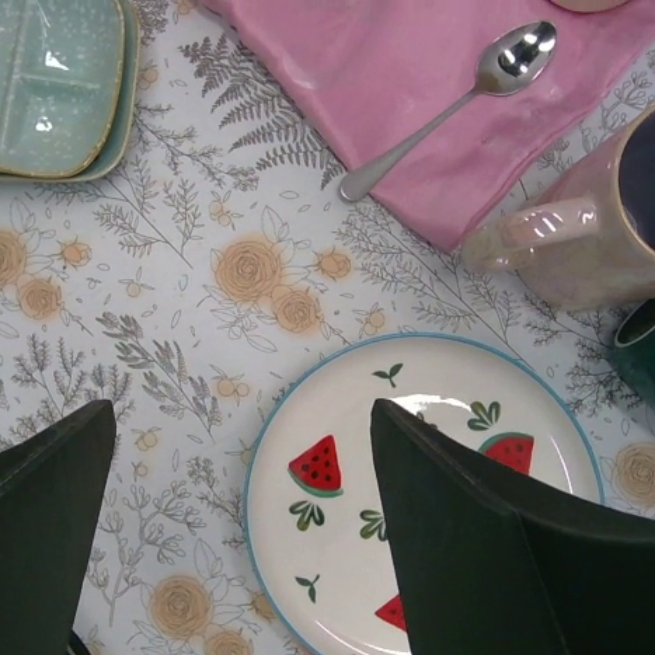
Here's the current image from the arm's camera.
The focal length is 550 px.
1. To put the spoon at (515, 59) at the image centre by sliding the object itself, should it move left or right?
left
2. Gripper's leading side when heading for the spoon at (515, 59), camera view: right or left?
right
